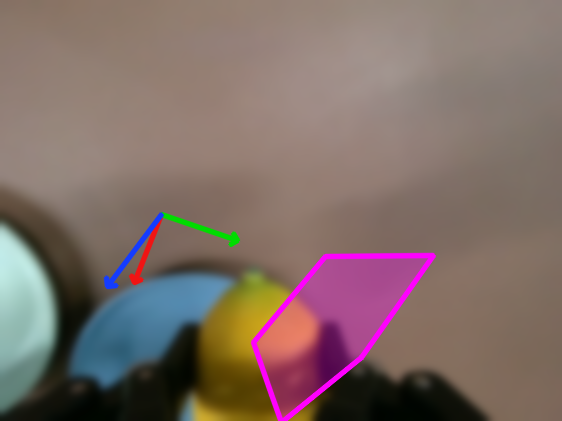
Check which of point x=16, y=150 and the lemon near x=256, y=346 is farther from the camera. point x=16, y=150
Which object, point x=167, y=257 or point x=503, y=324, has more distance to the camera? Point x=503, y=324 is the more distant one.
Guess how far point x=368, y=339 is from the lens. It's 322 mm away.
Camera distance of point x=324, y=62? Its depth is about 268 mm.
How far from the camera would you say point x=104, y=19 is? 249 mm from the camera.
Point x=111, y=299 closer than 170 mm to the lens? No.
